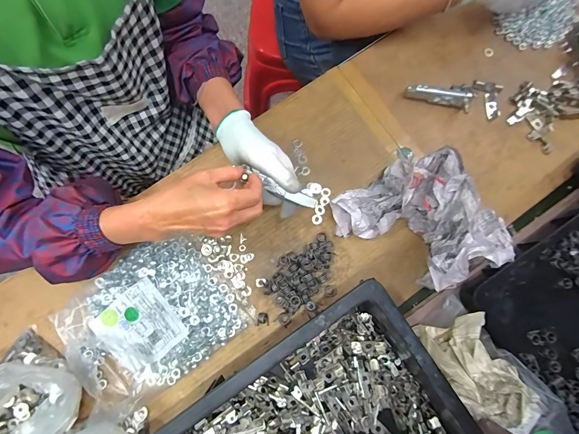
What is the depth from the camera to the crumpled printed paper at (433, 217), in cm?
40.6
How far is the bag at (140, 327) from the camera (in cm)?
42.0
